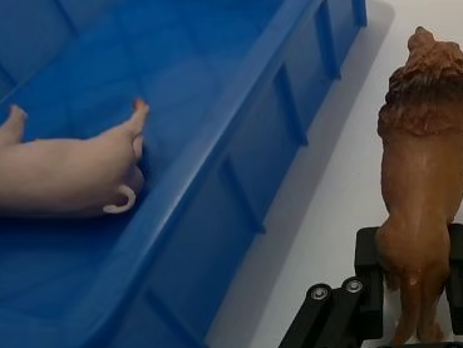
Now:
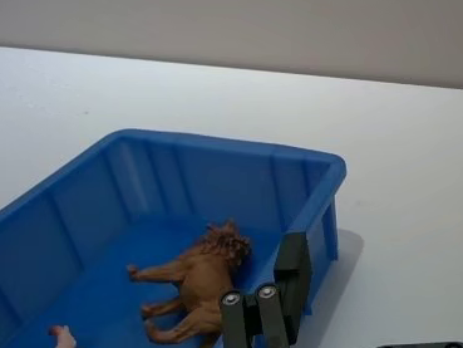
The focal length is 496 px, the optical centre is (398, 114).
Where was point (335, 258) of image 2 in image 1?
[364, 24]
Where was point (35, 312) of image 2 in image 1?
[28, 72]
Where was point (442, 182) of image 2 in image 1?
out of view
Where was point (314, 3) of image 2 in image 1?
out of view
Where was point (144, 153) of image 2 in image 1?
out of view
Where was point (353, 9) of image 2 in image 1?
out of view
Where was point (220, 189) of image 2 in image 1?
out of view
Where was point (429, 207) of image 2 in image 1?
out of view
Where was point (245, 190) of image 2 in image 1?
out of view
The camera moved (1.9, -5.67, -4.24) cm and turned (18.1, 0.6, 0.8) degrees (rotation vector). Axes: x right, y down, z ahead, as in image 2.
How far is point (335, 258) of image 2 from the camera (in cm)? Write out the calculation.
Match in image 1: (364, 24)
Lens distortion: small
Without the rotation = (364, 24) rotated by (-18.1, -0.6, -0.8) degrees = (359, 183)
Disparity in y = 183 - 258 = -75 px
Pixels from centre = 183 - 114 = 69 px
Depth = (focal length * move down - pixels from centre * move ahead) / disparity = (496 * (-5.67) - 69 * (-4.24)) / (-75) = (-2812.32 - (-292.56)) / (-75) = -2519.76 / (-75) = 33.6 cm
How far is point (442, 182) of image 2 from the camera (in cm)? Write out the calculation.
Match in image 1: out of view, so can't triangulate
Estimated depth ~ 41.4 cm
